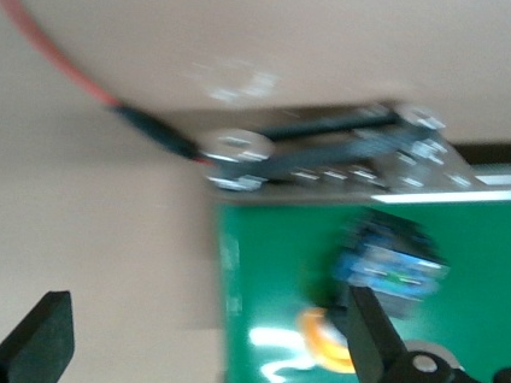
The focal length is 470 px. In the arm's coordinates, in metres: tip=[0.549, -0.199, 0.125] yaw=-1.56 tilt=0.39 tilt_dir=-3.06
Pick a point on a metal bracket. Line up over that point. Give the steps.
Metal bracket: at (335, 153)
Spot straight below the gripper: (216, 183)
Gap right in the picture ≈ 0.059 m
Gap up in the picture ≈ 0.010 m
Picture right, in the arm's axes = (cos(yaw), sin(yaw)) = (cos(-1.56), sin(-1.56)) = (0.011, -1.000)
Picture up, in the arm's axes = (-sin(yaw), cos(yaw)) = (1.000, 0.011)
Move = gap right × picture right + gap up × picture up = 0.059 × (0.011, -1.000) + 0.010 × (1.000, 0.011) = (0.011, -0.059) m
Goal = tip + move = (0.549, -0.199) + (0.011, -0.059) = (0.560, -0.258) m
Length of the move = √(0.011² + (-0.059)²) = 0.060 m
Lined up before the move (within 0.02 m)? 0.060 ≥ 0.02, so no
